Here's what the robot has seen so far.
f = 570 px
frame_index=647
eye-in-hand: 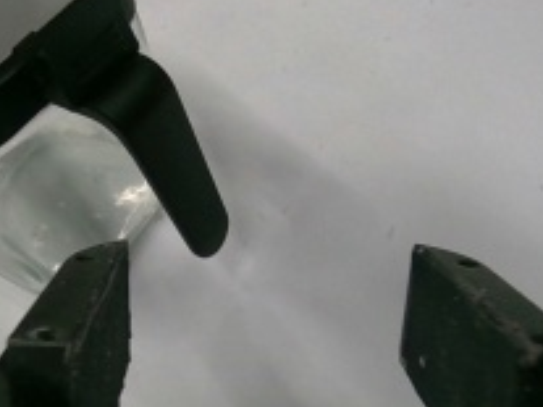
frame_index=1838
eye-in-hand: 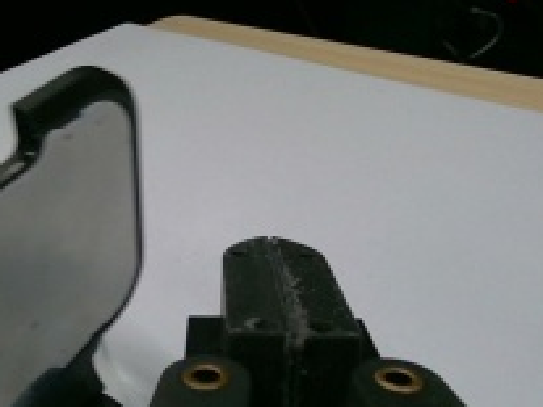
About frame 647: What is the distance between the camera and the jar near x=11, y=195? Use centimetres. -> 20.6 cm
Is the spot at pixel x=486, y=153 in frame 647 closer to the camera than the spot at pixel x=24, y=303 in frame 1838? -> Nope
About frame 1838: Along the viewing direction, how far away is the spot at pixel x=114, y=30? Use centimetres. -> 66.2 cm
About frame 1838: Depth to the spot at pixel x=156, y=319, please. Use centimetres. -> 27.3 cm
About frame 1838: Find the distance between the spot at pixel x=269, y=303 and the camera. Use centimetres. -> 8.7 cm
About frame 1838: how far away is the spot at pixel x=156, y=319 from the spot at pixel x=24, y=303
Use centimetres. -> 16.7 cm
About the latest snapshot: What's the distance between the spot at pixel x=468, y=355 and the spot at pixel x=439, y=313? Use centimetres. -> 2.5 cm
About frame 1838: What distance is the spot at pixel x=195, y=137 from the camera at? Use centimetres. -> 42.0 cm
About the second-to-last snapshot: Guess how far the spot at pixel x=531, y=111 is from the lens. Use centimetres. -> 20.6 cm
